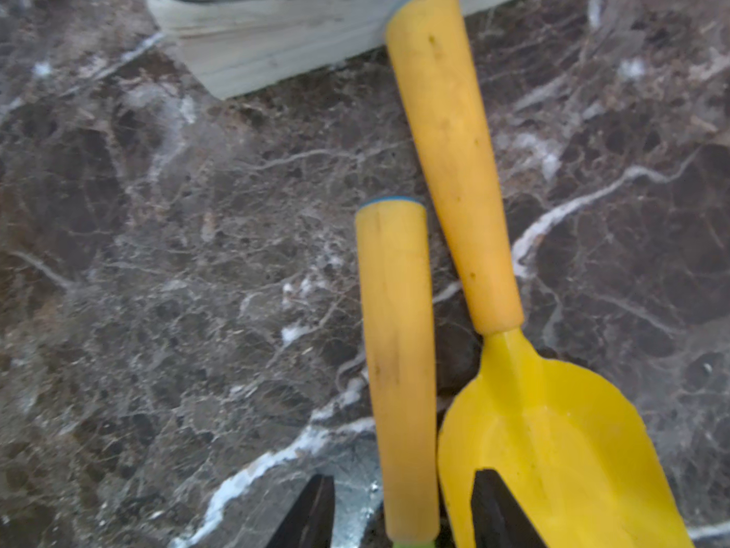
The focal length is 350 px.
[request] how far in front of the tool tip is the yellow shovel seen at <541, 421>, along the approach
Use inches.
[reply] 1.1 inches
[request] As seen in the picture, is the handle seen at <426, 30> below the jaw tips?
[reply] no
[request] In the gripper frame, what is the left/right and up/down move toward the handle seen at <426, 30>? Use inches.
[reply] right: 0.3 inches and up: 4.3 inches
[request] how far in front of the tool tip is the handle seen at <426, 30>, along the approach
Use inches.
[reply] 2.9 inches
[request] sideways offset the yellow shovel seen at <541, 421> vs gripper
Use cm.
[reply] right: 4.9 centimetres
